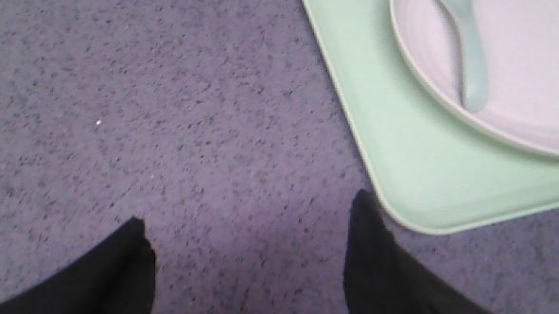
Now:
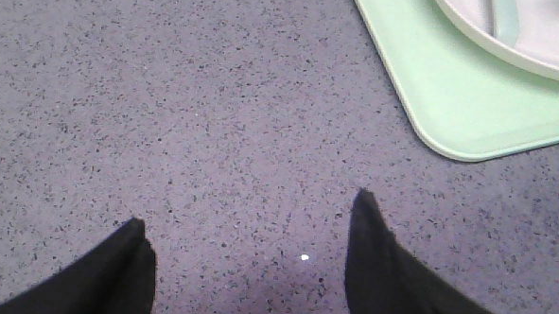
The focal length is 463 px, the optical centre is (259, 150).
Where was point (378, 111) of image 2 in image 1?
[342, 174]
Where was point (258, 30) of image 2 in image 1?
[220, 81]
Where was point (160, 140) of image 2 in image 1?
[111, 207]
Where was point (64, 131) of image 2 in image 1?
[7, 197]
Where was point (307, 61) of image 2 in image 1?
[271, 118]
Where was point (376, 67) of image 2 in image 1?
[342, 126]
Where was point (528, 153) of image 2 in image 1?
[491, 225]
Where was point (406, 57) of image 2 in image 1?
[372, 115]
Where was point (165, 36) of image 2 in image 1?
[120, 86]
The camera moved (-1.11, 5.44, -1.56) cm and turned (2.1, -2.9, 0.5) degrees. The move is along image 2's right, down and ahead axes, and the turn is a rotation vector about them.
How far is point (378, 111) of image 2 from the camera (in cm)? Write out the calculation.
Same point in image 1: (342, 174)
Lens distortion: small
Without the rotation = (342, 174) rotated by (-2.1, 2.9, -0.5) degrees = (367, 191)
Parallax in y = 191 - 111 = 80 px
Pixels from centre = 191 - 150 = 41 px
Depth = (focal length * move down - pixels from centre * move ahead) / parallax = (463 * 5.44 - 41 * (-1.56)) / 80 = (2518.72 - (-63.96)) / 80 = 2582.68 / 80 = 32.3 cm
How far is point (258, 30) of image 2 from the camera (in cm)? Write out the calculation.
Same point in image 1: (220, 81)
Lens distortion: small
Without the rotation = (220, 81) rotated by (-2.1, 2.9, -0.5) degrees = (243, 99)
Parallax in y = 99 - 30 = 69 px
Pixels from centre = 99 - 150 = -51 px
Depth = (focal length * move down - pixels from centre * move ahead) / parallax = (463 * 5.44 - (-51) * (-1.56)) / 69 = (2518.72 - 79.56) / 69 = 2439.16 / 69 = 35.4 cm
